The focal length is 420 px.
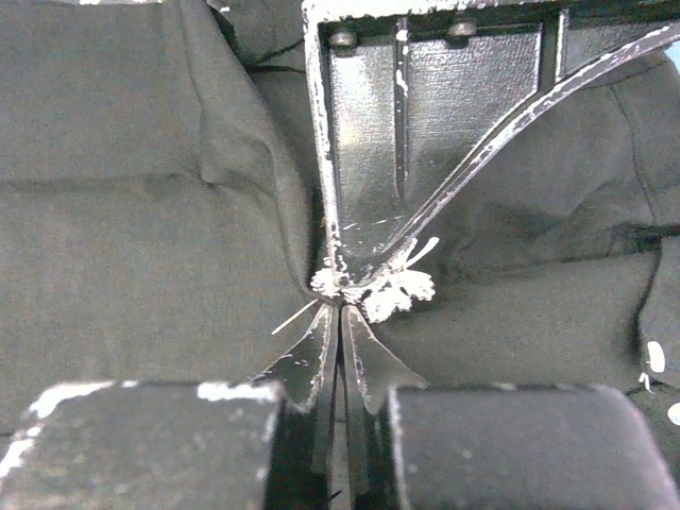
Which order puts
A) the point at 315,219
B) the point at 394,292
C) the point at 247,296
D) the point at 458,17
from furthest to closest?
the point at 247,296 → the point at 315,219 → the point at 394,292 → the point at 458,17

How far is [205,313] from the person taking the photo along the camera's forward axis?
0.615 ft

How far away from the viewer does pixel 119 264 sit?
0.613 ft

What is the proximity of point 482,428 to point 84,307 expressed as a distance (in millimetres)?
197

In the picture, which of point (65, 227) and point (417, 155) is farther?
point (65, 227)

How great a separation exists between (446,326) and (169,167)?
0.480ft

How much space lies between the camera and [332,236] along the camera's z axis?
0.131 m

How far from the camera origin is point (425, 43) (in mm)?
105

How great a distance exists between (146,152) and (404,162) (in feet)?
0.443

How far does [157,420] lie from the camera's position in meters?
0.032

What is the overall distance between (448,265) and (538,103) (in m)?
0.099

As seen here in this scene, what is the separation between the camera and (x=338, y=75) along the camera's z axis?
0.111 metres

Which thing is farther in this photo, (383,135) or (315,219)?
(315,219)

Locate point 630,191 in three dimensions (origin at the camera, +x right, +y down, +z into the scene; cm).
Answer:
(13.3, -3.1, 19.1)

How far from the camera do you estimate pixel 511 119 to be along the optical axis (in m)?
0.107

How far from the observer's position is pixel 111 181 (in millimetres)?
190

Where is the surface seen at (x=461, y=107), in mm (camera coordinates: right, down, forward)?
(31, -40, 110)

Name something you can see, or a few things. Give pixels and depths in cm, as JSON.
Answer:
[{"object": "brooch", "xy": [395, 289], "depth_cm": 14.5}]
